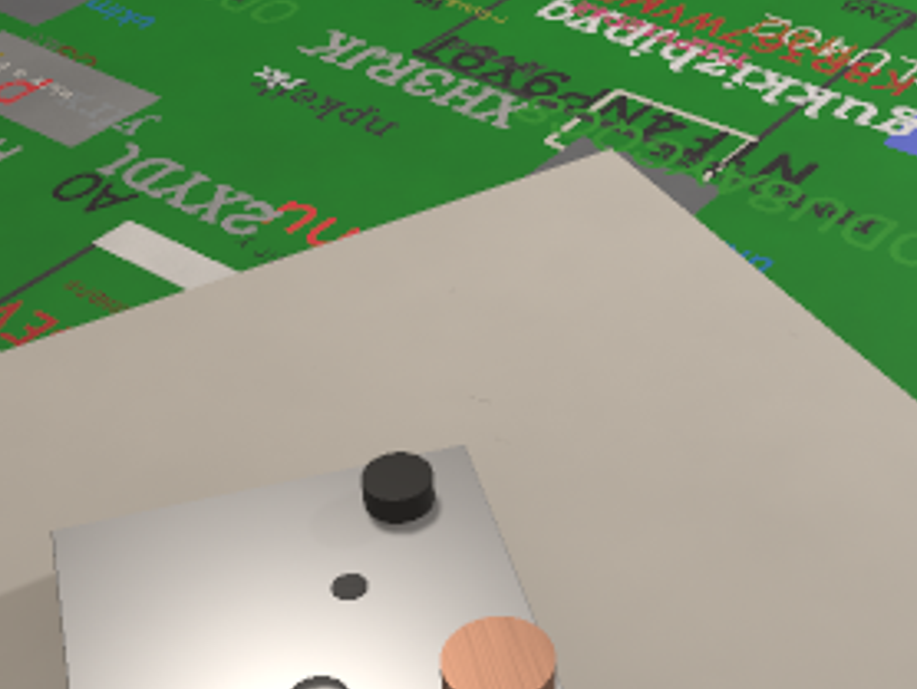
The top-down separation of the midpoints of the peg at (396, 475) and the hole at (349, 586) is 35 mm.
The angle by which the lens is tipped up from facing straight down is 52 deg.
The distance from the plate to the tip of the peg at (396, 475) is 9 mm.
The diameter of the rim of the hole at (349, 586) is 10 mm.
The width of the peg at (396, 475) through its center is 20 mm.
